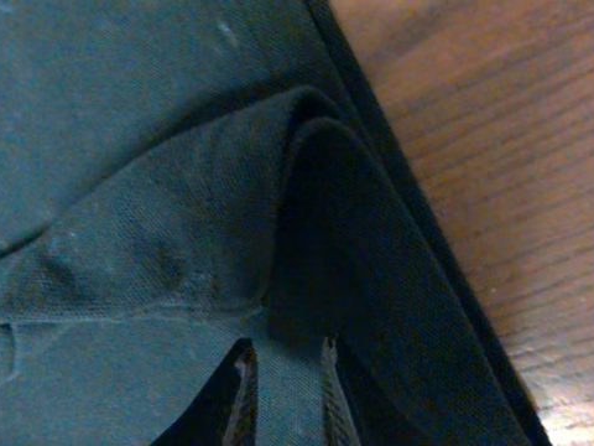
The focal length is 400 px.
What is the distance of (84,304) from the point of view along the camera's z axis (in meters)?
0.105

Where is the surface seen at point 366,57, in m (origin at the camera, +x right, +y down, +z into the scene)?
(0.017, -0.040, 0.096)

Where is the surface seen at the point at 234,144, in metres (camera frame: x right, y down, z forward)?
(-0.015, -0.018, 0.093)

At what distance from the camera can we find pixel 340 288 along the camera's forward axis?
0.338 ft

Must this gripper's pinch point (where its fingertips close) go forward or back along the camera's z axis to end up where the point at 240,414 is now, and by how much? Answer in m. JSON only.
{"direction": "back", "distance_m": 0.027}

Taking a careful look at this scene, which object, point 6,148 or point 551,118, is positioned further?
point 6,148

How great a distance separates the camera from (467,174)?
0.094 metres

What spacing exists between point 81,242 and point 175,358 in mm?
45

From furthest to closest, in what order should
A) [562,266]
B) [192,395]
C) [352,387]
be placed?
[192,395] → [562,266] → [352,387]

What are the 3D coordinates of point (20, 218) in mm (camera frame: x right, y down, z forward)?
(-94, -1, 132)

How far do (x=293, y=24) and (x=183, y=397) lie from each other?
112 mm

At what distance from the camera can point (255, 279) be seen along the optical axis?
0.322 ft

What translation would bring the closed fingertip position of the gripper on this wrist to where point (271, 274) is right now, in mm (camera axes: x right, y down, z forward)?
(-4, -21, 12)

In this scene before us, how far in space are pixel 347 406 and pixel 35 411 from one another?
137 mm

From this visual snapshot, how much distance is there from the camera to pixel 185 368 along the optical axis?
0.122m

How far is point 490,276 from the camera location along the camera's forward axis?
95 mm

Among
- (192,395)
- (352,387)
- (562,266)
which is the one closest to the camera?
(352,387)

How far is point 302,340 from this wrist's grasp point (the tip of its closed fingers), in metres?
0.014

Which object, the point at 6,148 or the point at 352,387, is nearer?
the point at 352,387

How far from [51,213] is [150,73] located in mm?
57

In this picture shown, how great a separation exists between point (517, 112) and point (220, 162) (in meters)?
0.067

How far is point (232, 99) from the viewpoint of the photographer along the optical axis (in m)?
0.106

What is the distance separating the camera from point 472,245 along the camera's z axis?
0.312ft

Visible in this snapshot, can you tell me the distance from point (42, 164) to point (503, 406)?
14.9cm

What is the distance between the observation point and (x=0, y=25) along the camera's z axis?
4.88 inches

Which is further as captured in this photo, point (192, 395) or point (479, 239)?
point (192, 395)

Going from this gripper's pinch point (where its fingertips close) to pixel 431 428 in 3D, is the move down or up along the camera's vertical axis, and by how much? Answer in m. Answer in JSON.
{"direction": "down", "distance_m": 0.017}
